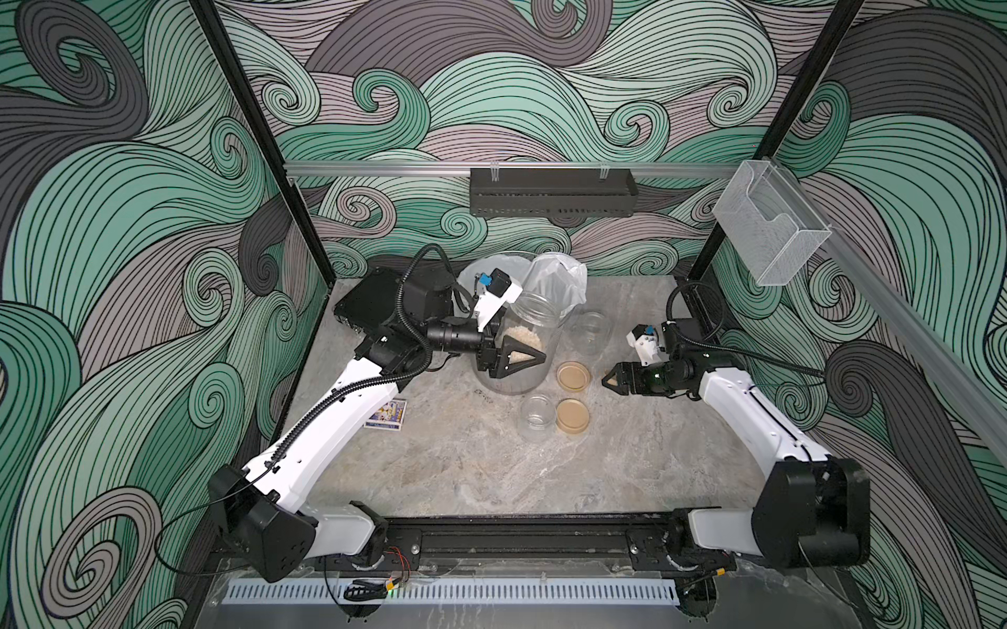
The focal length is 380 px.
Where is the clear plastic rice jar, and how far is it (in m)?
(591, 332), 0.995 m
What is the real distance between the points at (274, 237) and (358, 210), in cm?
23.0
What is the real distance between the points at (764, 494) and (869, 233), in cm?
56.6
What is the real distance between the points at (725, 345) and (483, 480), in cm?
79.9
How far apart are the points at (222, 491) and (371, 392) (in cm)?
17.2
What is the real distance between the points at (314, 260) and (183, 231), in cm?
48.8
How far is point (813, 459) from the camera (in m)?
0.433
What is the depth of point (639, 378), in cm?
76.4
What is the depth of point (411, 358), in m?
0.509
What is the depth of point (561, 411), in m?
0.932
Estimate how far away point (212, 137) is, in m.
0.763
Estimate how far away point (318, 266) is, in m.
1.201
